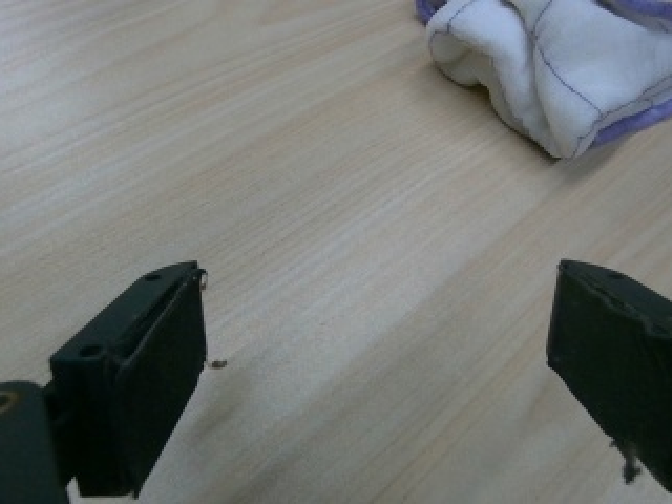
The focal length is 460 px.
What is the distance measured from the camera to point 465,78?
0.590 ft

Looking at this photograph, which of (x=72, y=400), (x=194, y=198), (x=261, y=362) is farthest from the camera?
(x=194, y=198)

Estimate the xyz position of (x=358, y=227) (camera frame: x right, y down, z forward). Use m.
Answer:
(0.007, -0.008, 0.142)

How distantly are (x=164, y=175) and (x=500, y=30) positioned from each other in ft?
0.41

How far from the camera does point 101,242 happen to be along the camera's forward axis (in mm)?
132

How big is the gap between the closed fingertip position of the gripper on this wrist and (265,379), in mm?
38

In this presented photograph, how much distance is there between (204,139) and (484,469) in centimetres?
13.0

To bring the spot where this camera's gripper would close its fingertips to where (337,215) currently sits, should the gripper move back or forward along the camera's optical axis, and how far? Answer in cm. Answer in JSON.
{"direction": "forward", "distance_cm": 3.1}

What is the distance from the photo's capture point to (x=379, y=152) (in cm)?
15.9

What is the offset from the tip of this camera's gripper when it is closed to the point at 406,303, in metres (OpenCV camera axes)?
(0.009, 0.007, 0.017)

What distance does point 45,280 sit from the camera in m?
0.12

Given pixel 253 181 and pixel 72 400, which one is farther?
pixel 253 181

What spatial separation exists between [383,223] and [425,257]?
0.67 inches

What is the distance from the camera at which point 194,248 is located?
0.439 feet

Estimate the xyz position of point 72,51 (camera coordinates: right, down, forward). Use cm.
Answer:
(-10.0, -7.6, 17.2)

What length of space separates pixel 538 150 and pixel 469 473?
0.12 m

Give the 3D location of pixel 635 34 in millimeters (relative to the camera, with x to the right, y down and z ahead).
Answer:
(104, -75, 155)

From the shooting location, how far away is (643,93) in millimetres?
164

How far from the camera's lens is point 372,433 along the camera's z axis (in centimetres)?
11.2

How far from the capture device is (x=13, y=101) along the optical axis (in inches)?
6.18

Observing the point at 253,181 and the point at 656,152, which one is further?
the point at 656,152

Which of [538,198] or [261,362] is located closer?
[261,362]

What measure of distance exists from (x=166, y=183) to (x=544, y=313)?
122 millimetres

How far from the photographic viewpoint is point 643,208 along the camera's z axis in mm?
156

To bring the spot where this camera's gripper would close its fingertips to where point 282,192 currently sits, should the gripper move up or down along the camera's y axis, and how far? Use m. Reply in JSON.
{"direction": "up", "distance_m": 0.027}

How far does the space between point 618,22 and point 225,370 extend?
0.556 ft

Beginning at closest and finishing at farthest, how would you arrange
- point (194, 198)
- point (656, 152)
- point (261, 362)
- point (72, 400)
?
point (72, 400)
point (261, 362)
point (194, 198)
point (656, 152)
